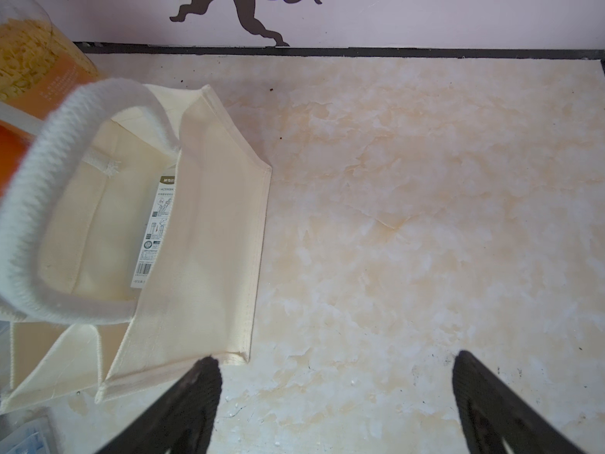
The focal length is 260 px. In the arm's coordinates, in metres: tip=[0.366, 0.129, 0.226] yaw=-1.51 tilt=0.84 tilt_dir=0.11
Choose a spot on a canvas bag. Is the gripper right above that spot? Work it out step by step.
Canvas bag: at (216, 240)
Where the gripper would land: (349, 347)
Gap right in the picture ~ -0.129 m
Gap up in the picture ~ 0.092 m
Picture right, in the arm's axes = (cos(yaw), sin(yaw)) = (cos(-1.51), sin(-1.51)) = (0.061, -0.998)
Picture up, in the arm's axes = (-sin(yaw), cos(yaw)) = (0.998, 0.061)
Move = gap right * picture right + gap up * picture up = -0.129 * (0.061, -0.998) + 0.092 * (0.998, 0.061) = (0.084, 0.134) m
New position = tip + move = (0.366, 0.129) + (0.084, 0.134) = (0.450, 0.263) m
Length of the move = sqrt(0.084**2 + 0.134**2) = 0.158 m
Lined up (within 0.02 m)? 0.158 >= 0.02, so no
